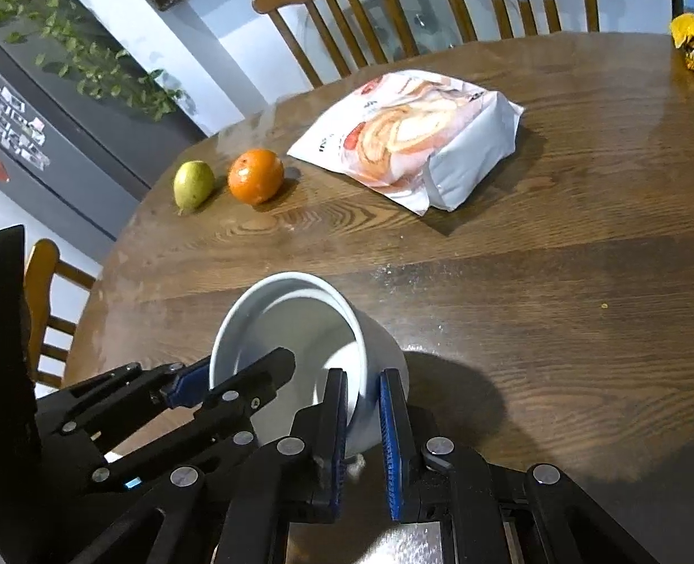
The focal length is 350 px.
what's the real distance the spot at pixel column 201, row 210 to the spot at pixel column 189, row 405
Measure in m. -> 0.349
How far is the spot at pixel column 488, row 24 from where the picture was taken? Measure in m. -> 0.881
How far does the spot at pixel column 175, row 215 lie from the point of view of this shot? Measure in m. -> 0.472
What's the distance to the spot at pixel column 189, row 405 from the camera position? Measure in m. -> 0.144
Could you estimate how far the spot at pixel column 446, row 341 is from the camera? Measure in m. -> 0.208
Now determine: the spot at pixel column 277, row 133 or the spot at pixel column 617, row 140, which is farther from the camera? -> spot at pixel column 277, row 133
Tell me the distance from the viewpoint to the spot at pixel column 201, row 210. Measure in m. -> 0.433
So how far is the spot at pixel column 617, row 140 from the spot at pixel column 446, row 341? Measure in m. -> 0.227
